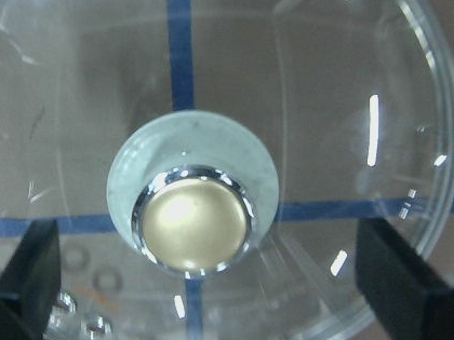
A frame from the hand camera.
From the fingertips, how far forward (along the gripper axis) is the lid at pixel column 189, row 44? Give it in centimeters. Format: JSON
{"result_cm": 9.3}
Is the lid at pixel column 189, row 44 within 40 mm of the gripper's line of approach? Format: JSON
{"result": false}
